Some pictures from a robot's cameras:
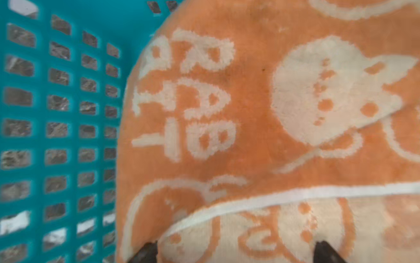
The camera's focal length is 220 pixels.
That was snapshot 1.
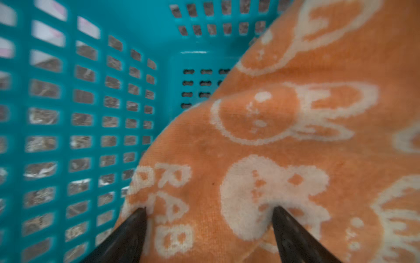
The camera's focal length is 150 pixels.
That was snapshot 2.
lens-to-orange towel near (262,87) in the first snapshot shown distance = 9.6 cm
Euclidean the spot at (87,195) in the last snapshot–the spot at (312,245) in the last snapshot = 11.0 cm
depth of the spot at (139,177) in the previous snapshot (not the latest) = 9.9 cm
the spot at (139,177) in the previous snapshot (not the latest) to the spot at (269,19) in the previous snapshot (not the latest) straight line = 8.2 cm
